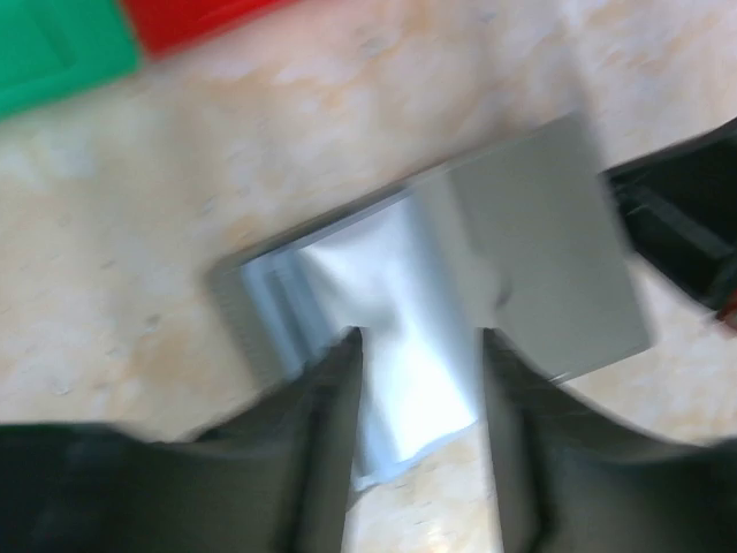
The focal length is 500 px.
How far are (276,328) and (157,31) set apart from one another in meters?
0.099

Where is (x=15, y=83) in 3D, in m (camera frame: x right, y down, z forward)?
(-0.083, -0.046, 0.127)

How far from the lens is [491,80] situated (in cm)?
21.3

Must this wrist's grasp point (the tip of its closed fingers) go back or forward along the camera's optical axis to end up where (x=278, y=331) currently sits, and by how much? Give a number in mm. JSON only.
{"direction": "forward", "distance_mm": 36}

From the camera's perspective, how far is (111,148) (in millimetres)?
164

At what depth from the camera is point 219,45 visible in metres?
0.174

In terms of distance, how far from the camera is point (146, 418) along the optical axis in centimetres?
17.2

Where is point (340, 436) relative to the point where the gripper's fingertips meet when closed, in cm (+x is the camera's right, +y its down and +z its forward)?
(-2.1, 1.2, -5.1)

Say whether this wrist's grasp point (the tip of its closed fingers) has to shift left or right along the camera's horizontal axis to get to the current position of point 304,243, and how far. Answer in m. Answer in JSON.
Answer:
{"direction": "left", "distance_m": 0.038}

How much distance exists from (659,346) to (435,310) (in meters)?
0.152

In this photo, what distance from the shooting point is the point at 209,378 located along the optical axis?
0.178 m

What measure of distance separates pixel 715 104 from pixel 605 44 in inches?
3.61

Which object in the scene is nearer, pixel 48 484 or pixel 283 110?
pixel 48 484

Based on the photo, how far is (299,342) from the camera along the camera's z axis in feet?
0.607

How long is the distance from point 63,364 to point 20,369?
1.1 centimetres

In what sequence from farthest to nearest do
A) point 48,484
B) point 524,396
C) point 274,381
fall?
point 274,381, point 524,396, point 48,484

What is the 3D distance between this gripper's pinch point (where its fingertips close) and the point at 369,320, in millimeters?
41

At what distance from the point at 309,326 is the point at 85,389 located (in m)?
0.072

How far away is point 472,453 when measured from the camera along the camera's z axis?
0.219 m

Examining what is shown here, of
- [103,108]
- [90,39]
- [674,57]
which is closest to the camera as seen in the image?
[90,39]

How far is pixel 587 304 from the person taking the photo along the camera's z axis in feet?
0.672

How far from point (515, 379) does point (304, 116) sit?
5.06 inches

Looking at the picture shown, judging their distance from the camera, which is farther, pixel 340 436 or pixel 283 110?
pixel 283 110

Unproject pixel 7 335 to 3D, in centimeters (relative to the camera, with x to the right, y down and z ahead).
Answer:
(-10.6, 1.8, 15.7)

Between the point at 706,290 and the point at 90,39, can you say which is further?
the point at 706,290

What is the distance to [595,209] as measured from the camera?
19.8 centimetres

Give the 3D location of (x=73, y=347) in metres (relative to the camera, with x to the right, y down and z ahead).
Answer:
(-0.091, 0.022, 0.163)
